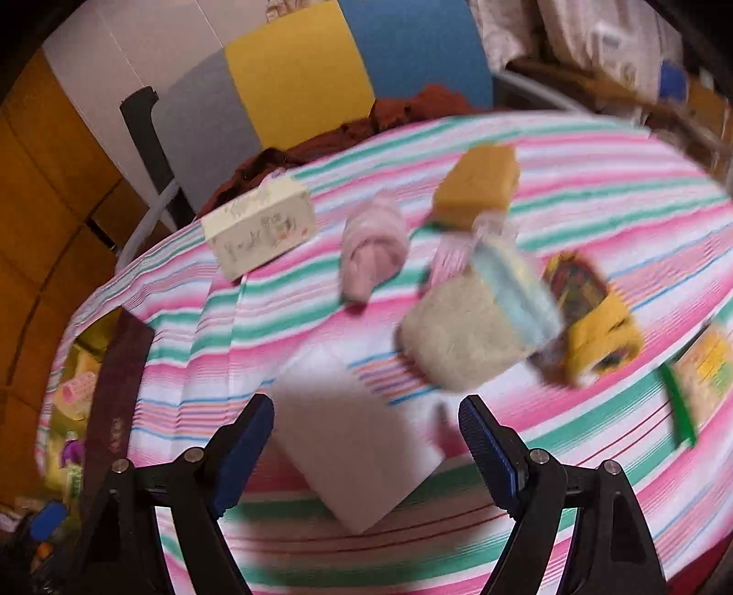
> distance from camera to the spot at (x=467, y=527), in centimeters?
10.5 centimeters
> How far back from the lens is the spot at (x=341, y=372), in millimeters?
154 millimeters
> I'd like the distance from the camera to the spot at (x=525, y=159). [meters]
0.242 meters
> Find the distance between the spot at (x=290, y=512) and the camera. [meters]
0.130 meters
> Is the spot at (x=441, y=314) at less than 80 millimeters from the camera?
No
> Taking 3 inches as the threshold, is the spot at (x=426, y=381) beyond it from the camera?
Yes
